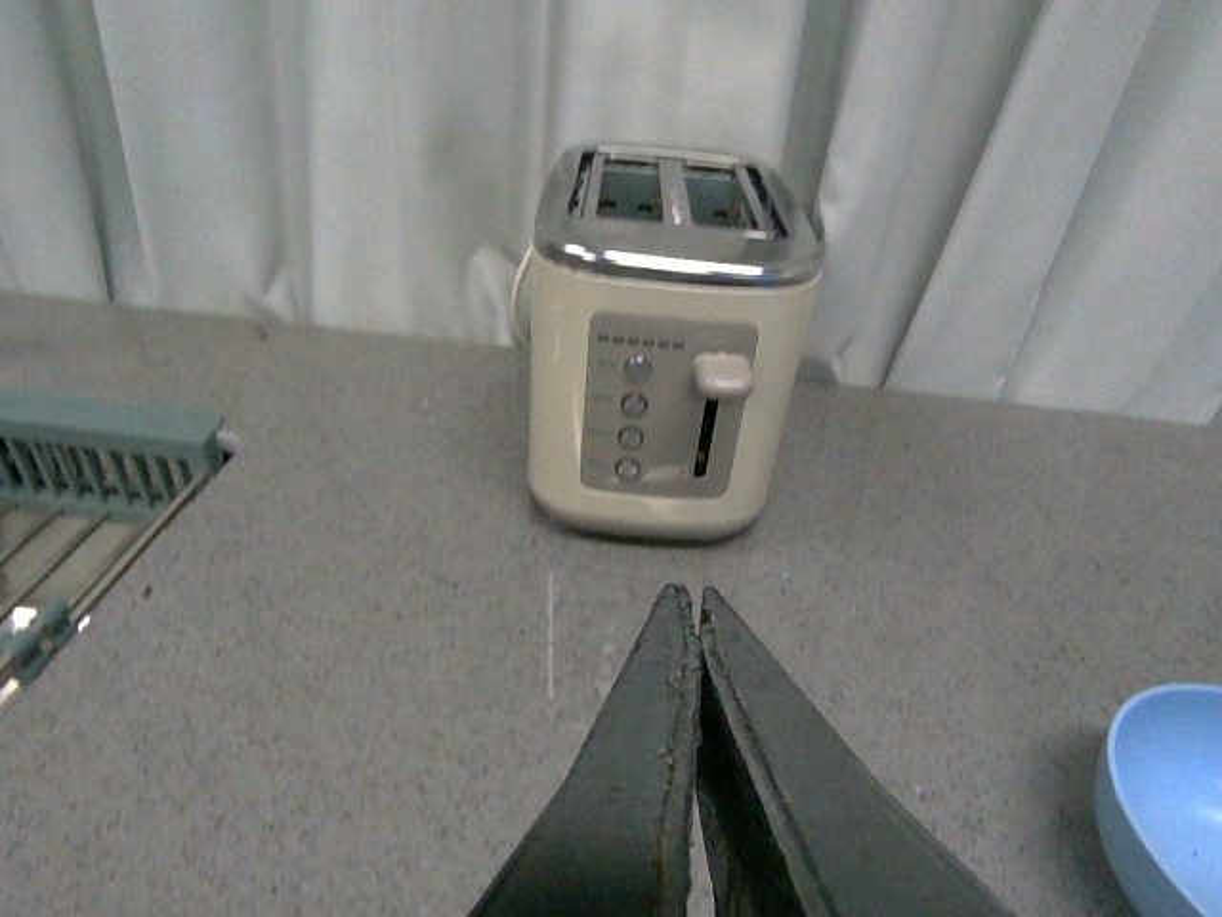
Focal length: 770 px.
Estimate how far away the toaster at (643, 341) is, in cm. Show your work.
Real span ≈ 14.3 cm
Edge pixels: (530, 330), (798, 357)
Span in pixels = √((798 - 530)² + (357 - 330)²) = 269 px
Distance from the camera = focal length × real span / span in pixels = 770 × 14.3 / 269 = 40.9 cm
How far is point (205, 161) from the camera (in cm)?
61.3
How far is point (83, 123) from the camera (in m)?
0.629
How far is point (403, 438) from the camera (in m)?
0.558
